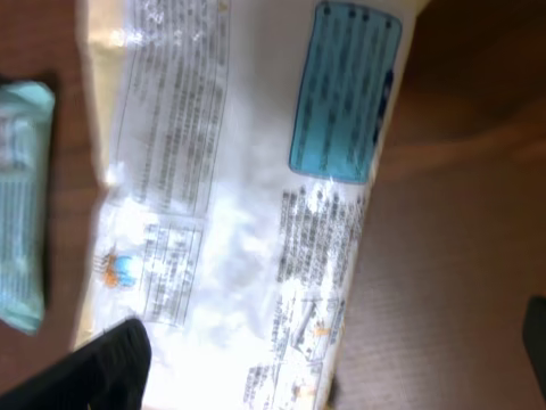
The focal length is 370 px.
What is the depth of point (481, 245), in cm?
18.2
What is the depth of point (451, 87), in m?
0.17
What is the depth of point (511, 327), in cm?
18.9
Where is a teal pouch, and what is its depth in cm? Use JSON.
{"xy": [7, 112], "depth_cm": 16.9}
